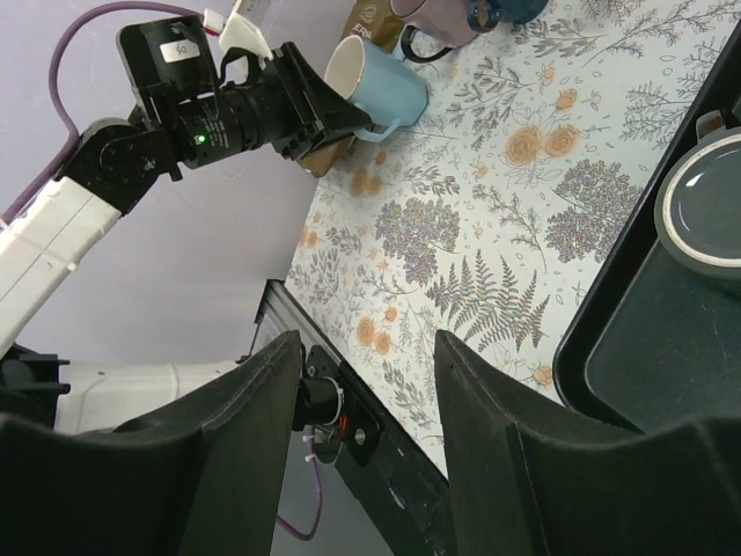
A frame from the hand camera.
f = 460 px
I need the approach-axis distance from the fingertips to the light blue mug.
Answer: 0.419 m
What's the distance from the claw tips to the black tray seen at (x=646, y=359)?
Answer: 0.279 m
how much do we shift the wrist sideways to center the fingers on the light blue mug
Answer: 0.006 m left
